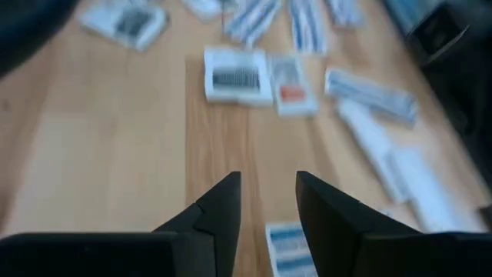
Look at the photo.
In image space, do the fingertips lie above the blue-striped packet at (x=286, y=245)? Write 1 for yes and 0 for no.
1

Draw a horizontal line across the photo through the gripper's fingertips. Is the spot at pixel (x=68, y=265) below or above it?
below

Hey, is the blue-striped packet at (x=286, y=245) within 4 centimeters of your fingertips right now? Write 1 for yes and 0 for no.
0

